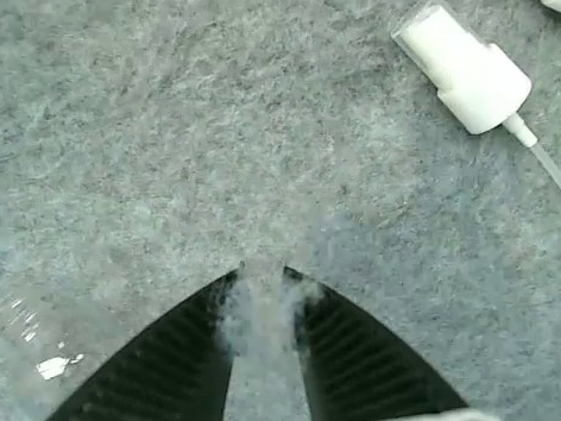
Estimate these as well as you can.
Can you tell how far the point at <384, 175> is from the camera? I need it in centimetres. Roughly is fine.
19 centimetres.
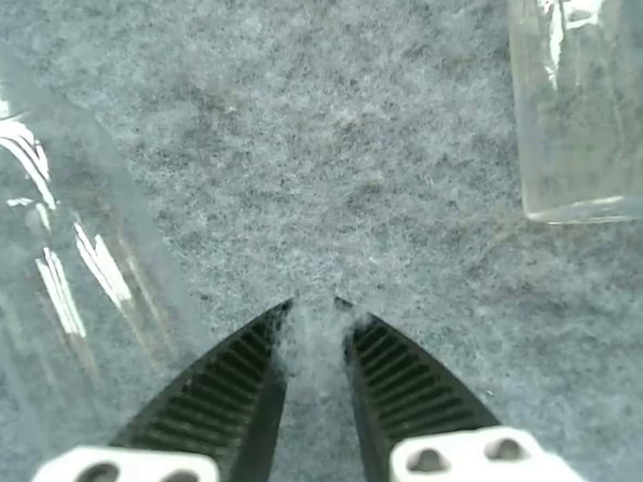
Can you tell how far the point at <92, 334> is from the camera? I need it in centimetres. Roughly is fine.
14 centimetres.
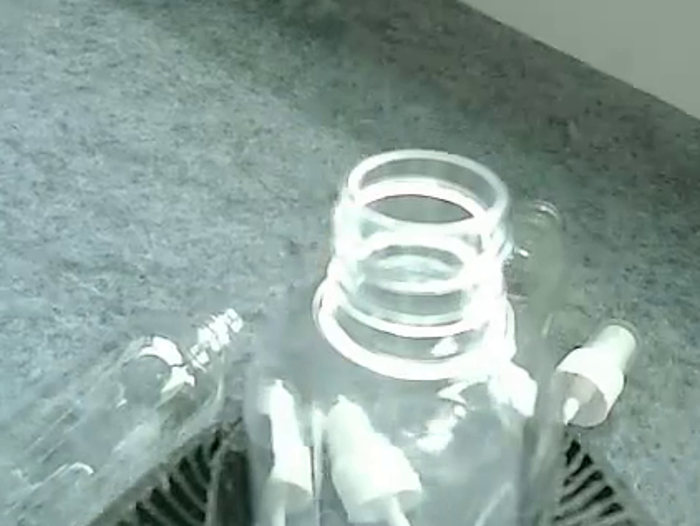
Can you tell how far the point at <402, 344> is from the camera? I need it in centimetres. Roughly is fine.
10 centimetres.
